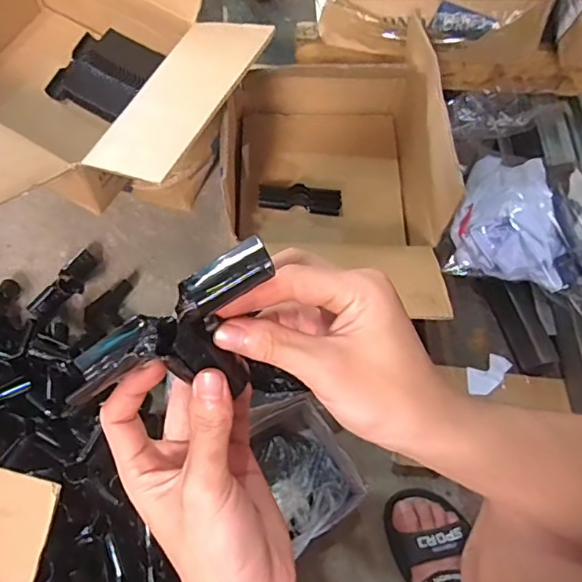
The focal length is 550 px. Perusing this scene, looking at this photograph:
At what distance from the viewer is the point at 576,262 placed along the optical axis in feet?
2.65

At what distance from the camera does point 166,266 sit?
2.908ft

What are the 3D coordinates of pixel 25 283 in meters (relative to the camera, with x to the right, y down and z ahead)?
(-0.434, -0.012, 0.857)

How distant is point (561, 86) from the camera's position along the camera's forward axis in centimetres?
95.4

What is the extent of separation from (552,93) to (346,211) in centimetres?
40.4

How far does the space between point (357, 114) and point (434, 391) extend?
2.505ft

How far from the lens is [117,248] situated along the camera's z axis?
35.02 inches

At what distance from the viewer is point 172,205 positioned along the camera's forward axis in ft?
2.93

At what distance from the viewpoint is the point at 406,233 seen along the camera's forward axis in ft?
2.88

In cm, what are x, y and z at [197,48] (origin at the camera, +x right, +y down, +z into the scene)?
(-12.4, -31.8, 70.6)

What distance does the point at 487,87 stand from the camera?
0.93m

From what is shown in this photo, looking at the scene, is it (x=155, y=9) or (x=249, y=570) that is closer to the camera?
(x=249, y=570)

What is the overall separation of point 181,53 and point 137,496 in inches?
23.67

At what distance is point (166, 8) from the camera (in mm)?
751

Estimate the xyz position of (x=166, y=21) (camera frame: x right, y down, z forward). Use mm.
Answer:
(-180, -385, 766)

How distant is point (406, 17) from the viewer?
0.77 metres

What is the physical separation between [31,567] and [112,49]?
2.381 feet

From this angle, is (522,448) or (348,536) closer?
(522,448)

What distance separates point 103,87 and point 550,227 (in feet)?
2.22

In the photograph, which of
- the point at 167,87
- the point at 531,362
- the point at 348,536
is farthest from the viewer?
the point at 531,362

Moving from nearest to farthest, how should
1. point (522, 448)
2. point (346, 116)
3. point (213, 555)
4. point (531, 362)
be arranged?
point (213, 555) < point (522, 448) < point (531, 362) < point (346, 116)

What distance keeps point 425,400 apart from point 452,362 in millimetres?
572

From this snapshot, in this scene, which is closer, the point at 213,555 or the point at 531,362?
the point at 213,555
